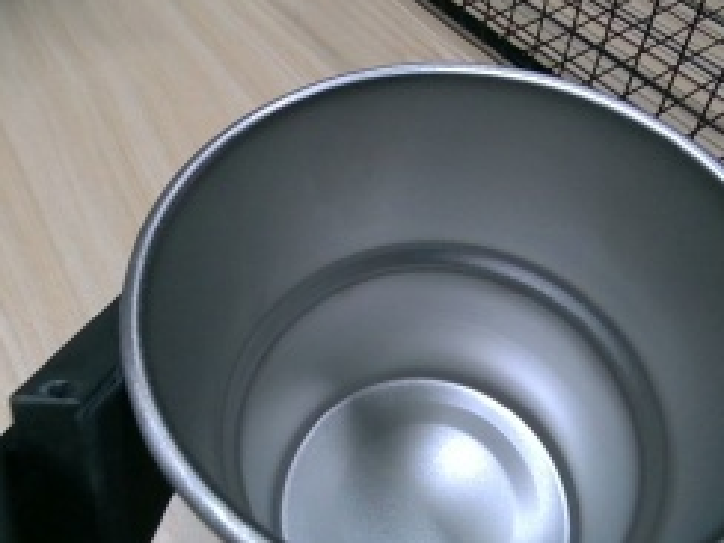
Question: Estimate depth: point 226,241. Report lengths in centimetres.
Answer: Depth: 8.5 centimetres.

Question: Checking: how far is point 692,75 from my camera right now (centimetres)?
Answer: Somewhere near 23.1 centimetres.

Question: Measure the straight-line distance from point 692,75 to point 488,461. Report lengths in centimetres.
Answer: My estimate is 18.4 centimetres.

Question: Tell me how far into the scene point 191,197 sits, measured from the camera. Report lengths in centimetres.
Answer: That's 7.8 centimetres.

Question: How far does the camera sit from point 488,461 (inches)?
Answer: Roughly 4.6 inches from the viewpoint.

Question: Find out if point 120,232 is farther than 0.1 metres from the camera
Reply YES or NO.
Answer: YES.

